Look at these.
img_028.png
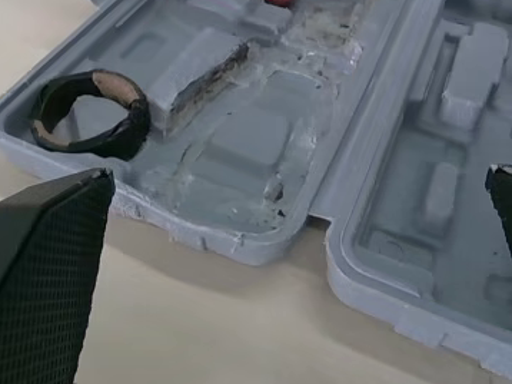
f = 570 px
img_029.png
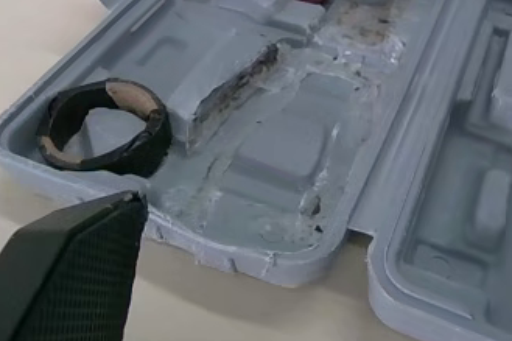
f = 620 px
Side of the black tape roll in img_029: left.
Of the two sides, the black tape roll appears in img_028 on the left.
